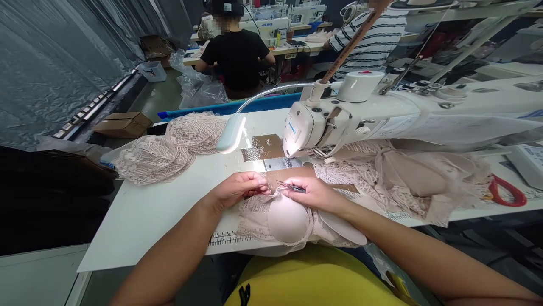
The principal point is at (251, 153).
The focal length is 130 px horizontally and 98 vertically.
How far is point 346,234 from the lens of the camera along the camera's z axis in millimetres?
229

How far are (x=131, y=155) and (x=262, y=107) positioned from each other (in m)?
0.56

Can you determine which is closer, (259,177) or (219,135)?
(259,177)

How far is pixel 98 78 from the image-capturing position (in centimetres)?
150.3

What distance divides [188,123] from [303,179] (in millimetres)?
360

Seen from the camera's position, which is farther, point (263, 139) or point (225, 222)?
point (263, 139)

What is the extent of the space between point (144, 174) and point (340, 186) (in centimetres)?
47.8

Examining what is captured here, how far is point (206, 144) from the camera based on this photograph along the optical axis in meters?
0.39

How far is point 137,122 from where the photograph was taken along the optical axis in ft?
5.11

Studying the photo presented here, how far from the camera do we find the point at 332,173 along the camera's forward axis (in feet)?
1.09

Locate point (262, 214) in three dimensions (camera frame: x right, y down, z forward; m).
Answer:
(0.023, 0.171, 0.280)

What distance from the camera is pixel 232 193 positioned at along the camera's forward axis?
0.24 metres

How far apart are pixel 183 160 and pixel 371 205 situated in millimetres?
457

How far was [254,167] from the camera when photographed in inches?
14.32

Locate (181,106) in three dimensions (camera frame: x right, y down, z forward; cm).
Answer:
(-77.3, -67.0, 144.6)

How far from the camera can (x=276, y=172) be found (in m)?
0.35

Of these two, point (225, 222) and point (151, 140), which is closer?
point (225, 222)

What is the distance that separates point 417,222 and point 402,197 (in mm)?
66

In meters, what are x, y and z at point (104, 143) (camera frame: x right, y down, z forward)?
(-1.788, -0.153, 1.601)

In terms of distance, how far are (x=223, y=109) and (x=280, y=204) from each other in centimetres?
55.8

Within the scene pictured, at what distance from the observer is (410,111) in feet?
0.56
